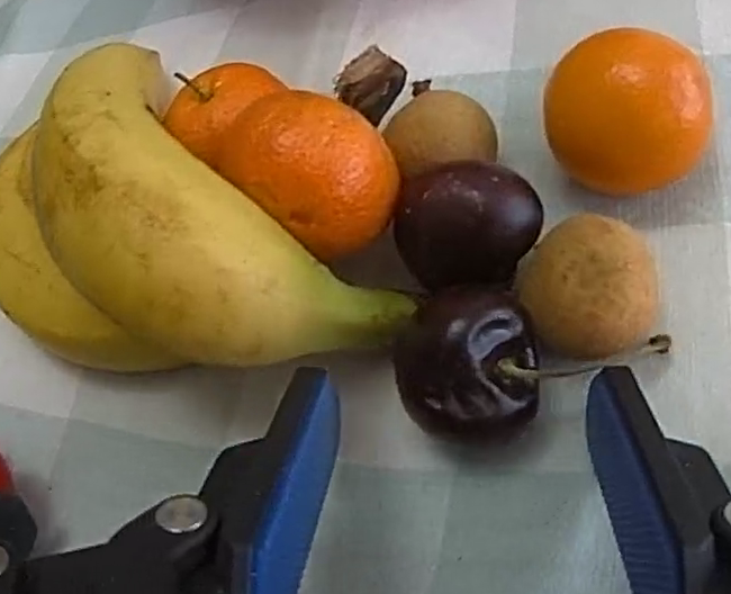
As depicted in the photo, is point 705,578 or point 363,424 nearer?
point 705,578

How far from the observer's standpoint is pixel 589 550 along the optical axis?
0.112m

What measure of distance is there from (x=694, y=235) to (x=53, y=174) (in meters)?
0.132

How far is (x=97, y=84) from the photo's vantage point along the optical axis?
5.86 inches

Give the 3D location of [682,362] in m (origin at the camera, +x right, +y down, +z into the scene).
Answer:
(0.060, 0.014, 0.123)

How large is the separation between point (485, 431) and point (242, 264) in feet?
0.165

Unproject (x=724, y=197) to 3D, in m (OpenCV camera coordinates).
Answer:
(0.078, -0.021, 0.135)

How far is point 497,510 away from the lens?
0.123m

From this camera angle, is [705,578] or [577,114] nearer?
[705,578]

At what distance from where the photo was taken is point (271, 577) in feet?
0.266

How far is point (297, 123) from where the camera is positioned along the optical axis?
130mm

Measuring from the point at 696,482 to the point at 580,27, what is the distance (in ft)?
0.450

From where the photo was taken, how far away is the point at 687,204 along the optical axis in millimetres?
138

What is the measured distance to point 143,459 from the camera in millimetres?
158

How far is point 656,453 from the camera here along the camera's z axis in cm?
8.5

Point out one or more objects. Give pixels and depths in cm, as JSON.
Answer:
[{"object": "dark cherry", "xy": [468, 361], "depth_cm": 11.7}]

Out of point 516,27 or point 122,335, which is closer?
point 122,335

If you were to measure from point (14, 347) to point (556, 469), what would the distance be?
0.162 m
